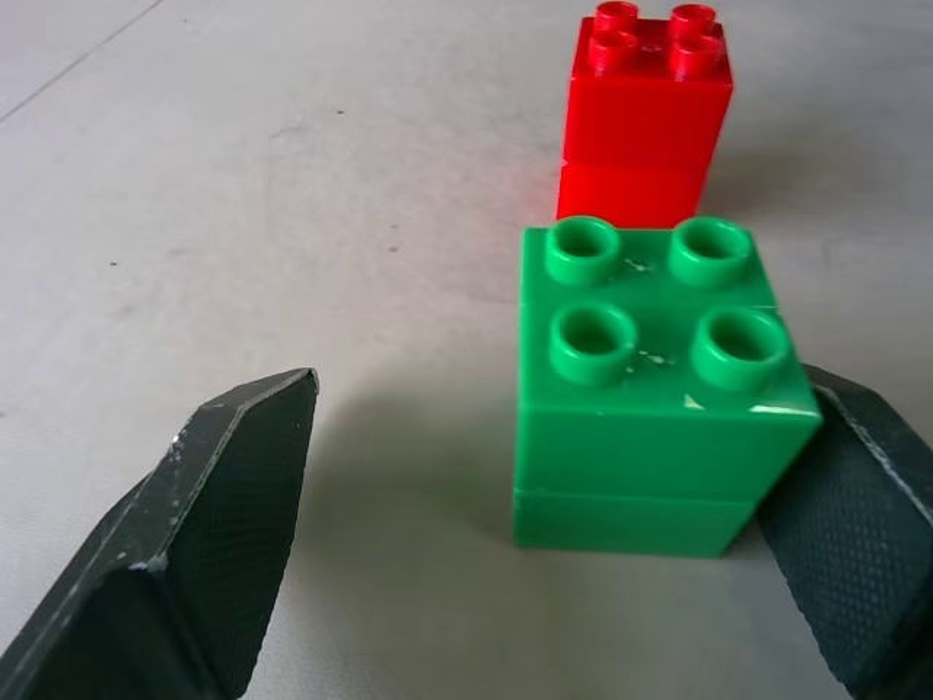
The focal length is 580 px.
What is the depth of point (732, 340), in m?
0.067
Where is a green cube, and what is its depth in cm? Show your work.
Location: (665, 393)
Edges: (519, 375), (806, 379)
Size in pixels = sqrt((806 - 519)^2 + (379 - 375)^2) = 287 px
Actual size: about 3.4 cm
Distance = focal length * actual size / size in pixels = 580 * 3.4 / 287 = 6.9 cm
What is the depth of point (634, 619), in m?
0.082
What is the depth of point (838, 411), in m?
0.071
